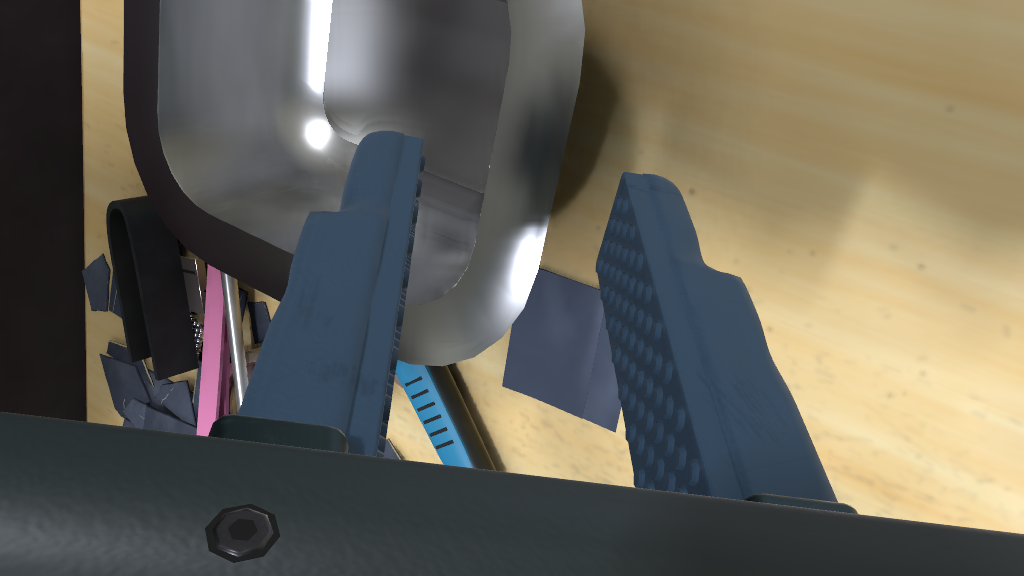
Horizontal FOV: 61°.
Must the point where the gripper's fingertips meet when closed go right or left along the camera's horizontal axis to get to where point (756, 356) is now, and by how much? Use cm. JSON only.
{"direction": "right", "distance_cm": 3.1}

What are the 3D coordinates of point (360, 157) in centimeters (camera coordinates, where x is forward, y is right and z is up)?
(13.4, -2.3, 2.0)

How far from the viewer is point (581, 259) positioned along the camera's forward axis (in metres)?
0.219

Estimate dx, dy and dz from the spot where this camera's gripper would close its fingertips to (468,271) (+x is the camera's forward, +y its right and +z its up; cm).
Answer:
(3.0, -1.0, -1.1)

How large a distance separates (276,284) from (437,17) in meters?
0.079

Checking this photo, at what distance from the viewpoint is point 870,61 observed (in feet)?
0.566

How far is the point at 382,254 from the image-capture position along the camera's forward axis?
113 mm

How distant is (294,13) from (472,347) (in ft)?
0.377

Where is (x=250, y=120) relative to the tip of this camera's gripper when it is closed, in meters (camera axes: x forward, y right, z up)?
(0.091, -0.074, 0.032)

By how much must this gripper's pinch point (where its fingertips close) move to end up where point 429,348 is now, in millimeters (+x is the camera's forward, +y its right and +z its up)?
(42, -19, -28)

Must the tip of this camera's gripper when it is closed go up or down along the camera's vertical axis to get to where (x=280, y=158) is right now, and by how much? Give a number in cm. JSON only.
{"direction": "up", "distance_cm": 2.2}

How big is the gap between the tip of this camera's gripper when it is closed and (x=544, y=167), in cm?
1.7

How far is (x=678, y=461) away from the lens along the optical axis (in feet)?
0.320

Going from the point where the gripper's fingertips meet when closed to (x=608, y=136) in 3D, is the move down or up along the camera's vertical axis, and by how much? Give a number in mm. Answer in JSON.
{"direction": "up", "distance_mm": 21}

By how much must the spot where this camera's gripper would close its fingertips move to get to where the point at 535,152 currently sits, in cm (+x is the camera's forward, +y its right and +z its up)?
(1.4, 0.4, 1.1)

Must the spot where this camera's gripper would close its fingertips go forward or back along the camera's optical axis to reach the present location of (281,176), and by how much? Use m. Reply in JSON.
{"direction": "forward", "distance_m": 0.090}

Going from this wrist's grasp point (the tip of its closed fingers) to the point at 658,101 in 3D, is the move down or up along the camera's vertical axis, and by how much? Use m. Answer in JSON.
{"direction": "up", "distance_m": 0.028}

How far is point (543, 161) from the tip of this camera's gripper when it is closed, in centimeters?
1.8

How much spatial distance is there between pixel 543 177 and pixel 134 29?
122 mm

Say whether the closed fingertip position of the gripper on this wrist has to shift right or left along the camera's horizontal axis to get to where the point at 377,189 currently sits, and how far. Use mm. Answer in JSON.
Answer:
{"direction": "left", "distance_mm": 20}
